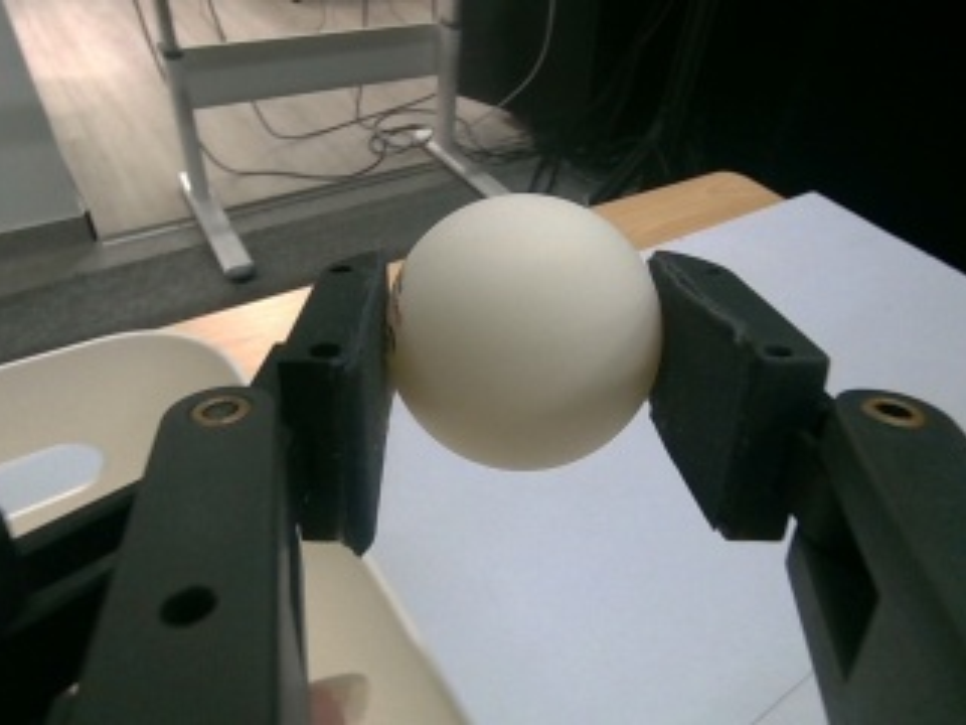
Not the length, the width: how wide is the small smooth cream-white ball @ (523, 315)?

~1.7 inches.

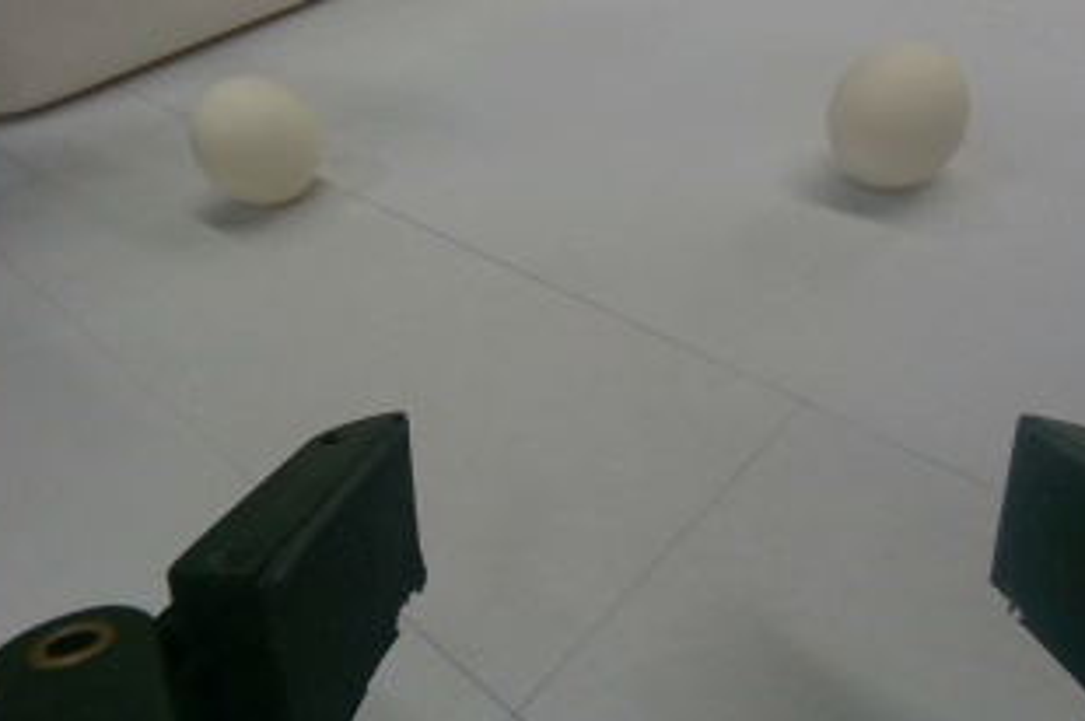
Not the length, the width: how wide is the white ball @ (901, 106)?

~1.5 inches.

